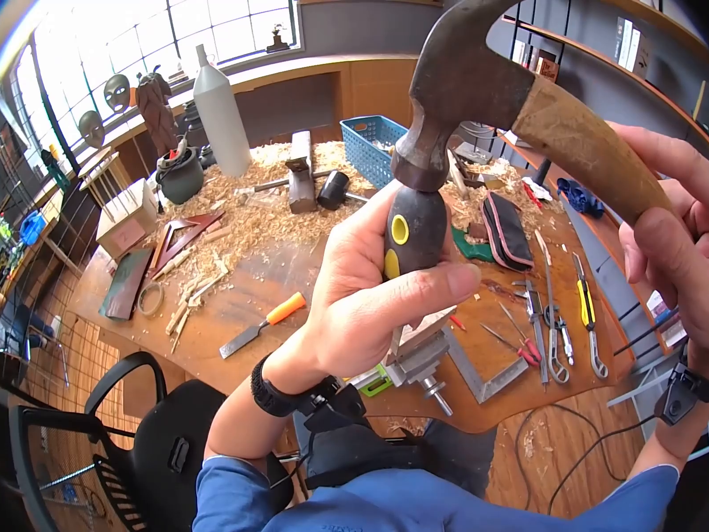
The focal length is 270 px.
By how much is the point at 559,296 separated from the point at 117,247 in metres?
1.234

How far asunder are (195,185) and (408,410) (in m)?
0.814

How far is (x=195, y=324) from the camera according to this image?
494 millimetres

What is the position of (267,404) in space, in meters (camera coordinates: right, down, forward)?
(-0.072, 0.112, 0.194)

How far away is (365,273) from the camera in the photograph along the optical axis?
0.142 metres

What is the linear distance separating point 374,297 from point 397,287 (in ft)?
0.037

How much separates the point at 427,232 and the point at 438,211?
0.010 meters

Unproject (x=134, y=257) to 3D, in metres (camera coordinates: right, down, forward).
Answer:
(-0.650, -0.032, 0.606)

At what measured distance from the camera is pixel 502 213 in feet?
1.849

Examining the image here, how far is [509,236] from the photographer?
0.523m

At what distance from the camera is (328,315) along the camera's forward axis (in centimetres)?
13.6

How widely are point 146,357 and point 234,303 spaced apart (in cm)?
32.6

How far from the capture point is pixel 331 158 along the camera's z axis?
0.738 m

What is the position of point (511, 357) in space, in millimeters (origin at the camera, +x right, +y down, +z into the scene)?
(297, 172, 433)

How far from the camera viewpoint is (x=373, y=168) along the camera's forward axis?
63.3 centimetres

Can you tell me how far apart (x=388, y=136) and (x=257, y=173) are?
41.0 cm

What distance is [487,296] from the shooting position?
517 mm

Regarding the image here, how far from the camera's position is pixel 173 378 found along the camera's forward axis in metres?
0.609
